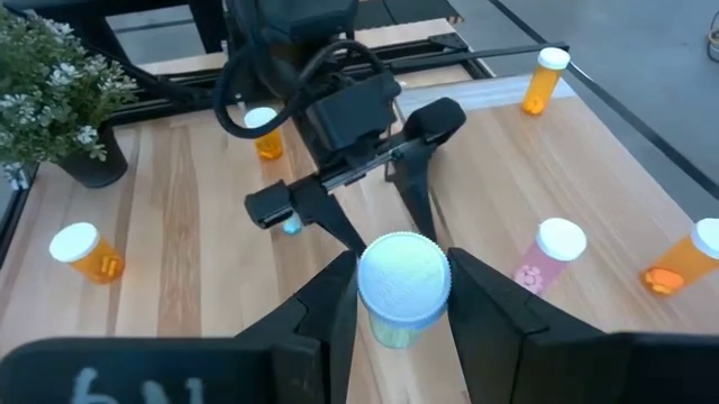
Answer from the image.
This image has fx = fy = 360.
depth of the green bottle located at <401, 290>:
3.7 inches
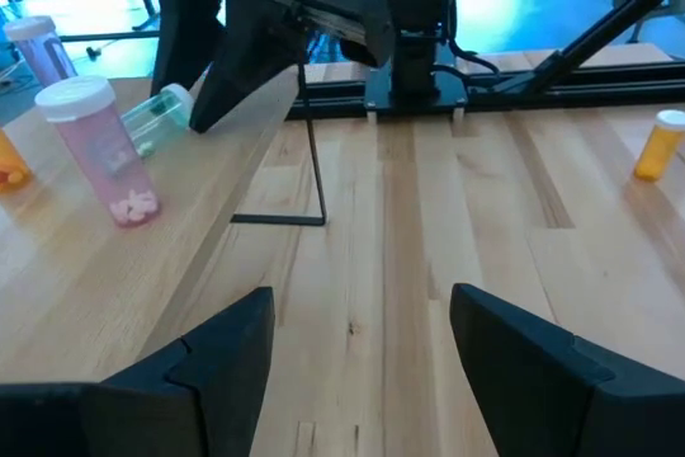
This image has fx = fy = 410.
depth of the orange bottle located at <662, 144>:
14.6 inches
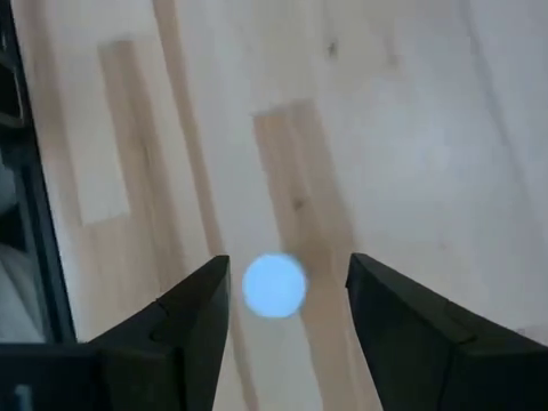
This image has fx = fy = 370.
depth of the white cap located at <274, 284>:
6.1 inches
